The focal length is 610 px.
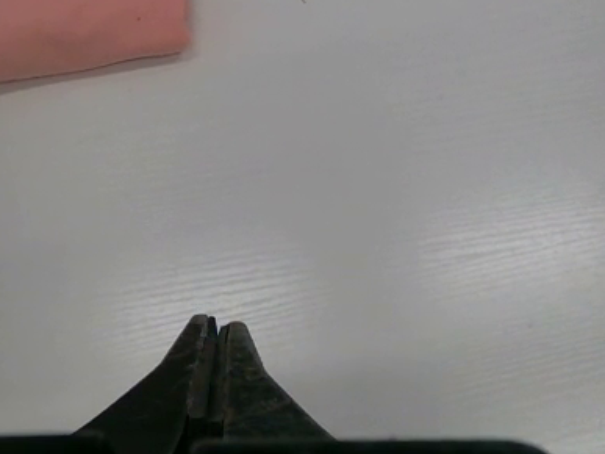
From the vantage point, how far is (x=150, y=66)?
0.36m

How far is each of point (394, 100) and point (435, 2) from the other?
6.7 centimetres

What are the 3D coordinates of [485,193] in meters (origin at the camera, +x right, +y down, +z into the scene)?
(0.101, -0.018, 0.352)

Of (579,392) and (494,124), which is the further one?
(494,124)

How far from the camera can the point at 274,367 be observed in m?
0.33

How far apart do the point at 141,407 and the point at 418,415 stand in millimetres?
263

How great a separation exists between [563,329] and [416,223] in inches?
3.80

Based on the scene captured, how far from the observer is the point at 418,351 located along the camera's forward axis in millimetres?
332

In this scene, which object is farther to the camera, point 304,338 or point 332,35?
point 332,35

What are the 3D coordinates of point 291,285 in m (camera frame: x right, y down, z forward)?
(-0.006, 0.032, 0.336)

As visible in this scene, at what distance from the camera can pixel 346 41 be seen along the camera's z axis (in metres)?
0.37

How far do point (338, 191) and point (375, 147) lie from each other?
3.3cm

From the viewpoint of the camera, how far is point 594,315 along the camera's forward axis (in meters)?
0.34

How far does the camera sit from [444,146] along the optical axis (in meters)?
0.36

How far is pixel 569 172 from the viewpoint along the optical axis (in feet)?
1.17

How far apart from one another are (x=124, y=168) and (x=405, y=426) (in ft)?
0.69

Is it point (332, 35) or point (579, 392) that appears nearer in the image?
point (579, 392)

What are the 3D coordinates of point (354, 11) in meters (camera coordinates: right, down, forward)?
(0.030, -0.126, 0.372)

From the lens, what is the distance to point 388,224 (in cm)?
34.6

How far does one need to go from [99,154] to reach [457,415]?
245 millimetres

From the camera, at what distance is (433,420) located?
32.5 cm
